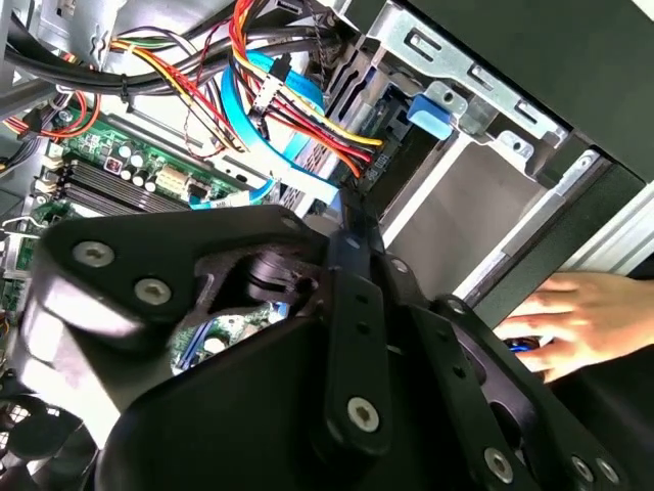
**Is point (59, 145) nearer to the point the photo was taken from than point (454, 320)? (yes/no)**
no

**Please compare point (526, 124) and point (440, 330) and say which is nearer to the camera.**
Pretty sure it's point (440, 330).

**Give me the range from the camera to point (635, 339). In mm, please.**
It's about 384 mm away.

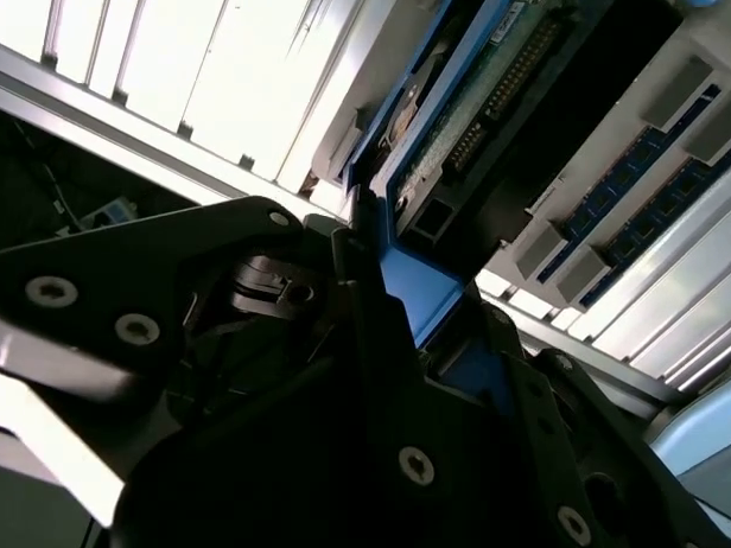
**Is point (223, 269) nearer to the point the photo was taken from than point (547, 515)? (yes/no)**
no

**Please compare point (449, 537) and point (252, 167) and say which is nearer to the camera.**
Pretty sure it's point (449, 537).

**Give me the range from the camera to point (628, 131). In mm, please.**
It's about 269 mm away.

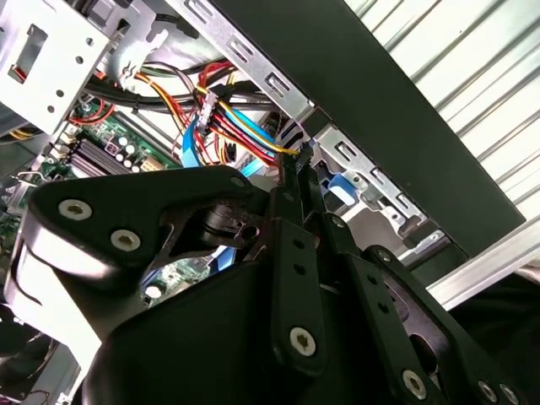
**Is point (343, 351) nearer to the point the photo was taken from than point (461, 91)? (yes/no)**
yes

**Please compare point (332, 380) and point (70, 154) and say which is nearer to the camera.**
Pretty sure it's point (332, 380).

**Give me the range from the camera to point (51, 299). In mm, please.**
It's about 70 mm away.

